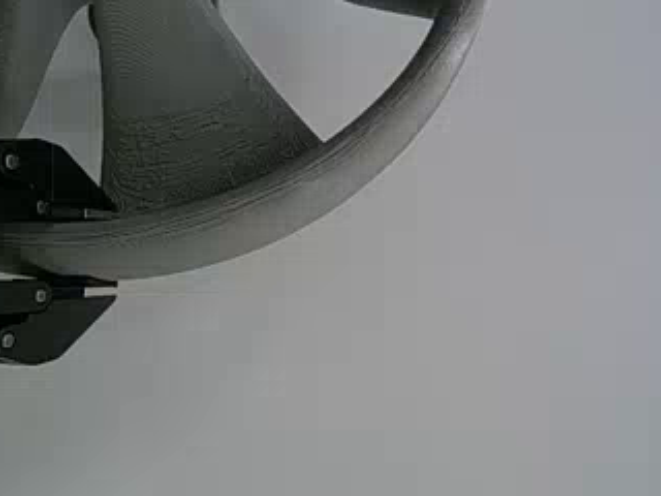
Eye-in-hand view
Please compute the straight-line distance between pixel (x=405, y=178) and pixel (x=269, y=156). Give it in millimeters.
Roughly 169 millimeters in a straight line.

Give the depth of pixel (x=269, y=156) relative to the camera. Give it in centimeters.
The camera is 14.5 centimeters from pixel (x=269, y=156).

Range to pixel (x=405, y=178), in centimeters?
Looks like 29.9 centimeters.

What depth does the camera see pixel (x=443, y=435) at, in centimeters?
Roughly 26.7 centimeters from the viewpoint.

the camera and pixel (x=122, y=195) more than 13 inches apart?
no

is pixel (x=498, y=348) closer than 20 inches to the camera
yes

